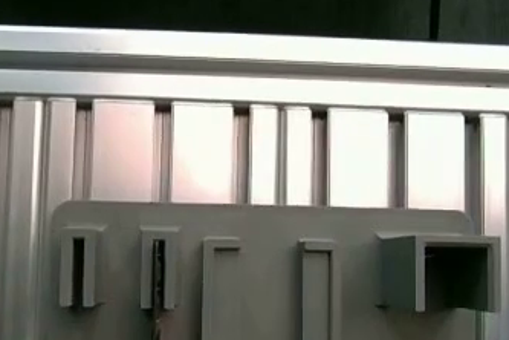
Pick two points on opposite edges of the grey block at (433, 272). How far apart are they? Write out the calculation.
Physical size ≈ 5.0 cm
Endpoints: (381, 272), (499, 272)
Apparent size = 499 - 381 = 118 px
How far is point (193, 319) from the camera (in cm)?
29.1
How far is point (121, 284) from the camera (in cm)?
29.1
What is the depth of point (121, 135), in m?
0.301
